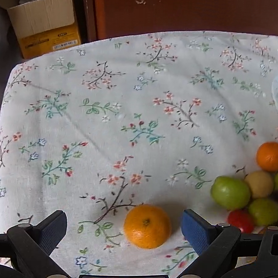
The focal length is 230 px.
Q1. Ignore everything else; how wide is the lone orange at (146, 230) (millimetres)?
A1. Maybe 35 mm.

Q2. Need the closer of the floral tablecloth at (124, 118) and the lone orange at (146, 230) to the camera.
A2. The nearer one is the lone orange.

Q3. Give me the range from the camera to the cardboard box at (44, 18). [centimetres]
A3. Close to 35.2 cm.

